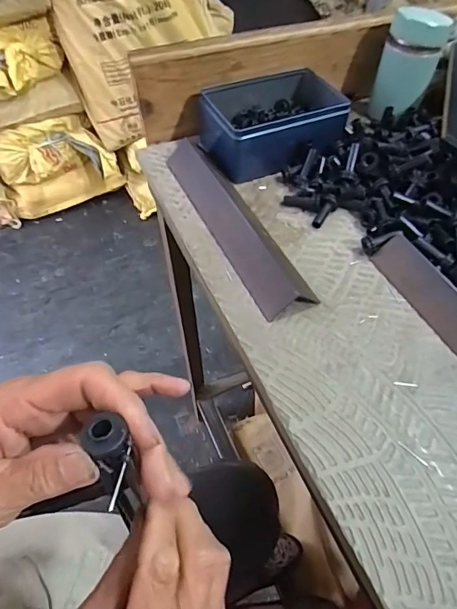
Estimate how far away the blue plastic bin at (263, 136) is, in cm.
47.8
